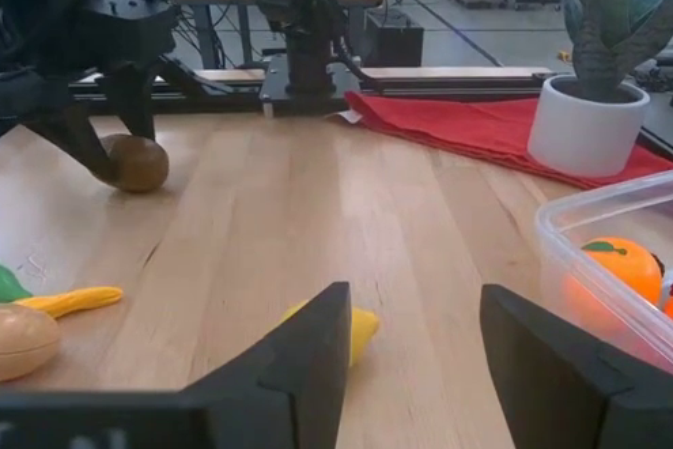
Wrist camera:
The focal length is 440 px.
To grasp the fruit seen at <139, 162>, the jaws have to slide left.
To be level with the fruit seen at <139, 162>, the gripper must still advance 11.2in.
